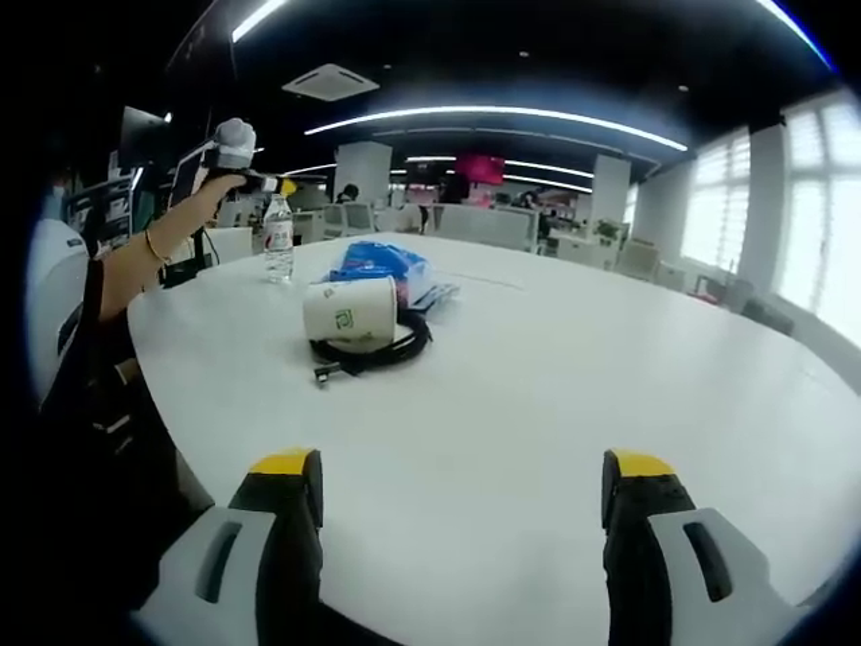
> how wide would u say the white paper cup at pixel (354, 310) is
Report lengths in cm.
5.5
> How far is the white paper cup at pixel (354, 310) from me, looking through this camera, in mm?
245
